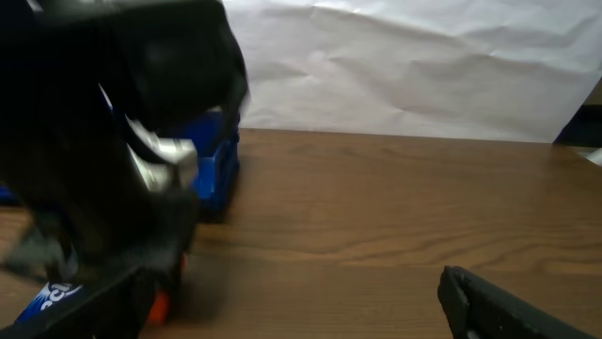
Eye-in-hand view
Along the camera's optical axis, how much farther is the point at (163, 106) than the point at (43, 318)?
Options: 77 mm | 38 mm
77 mm

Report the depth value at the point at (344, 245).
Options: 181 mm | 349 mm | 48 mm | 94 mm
349 mm

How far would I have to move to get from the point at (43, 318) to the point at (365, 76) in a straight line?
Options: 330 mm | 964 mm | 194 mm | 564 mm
564 mm

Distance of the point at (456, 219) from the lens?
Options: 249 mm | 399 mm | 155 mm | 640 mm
399 mm

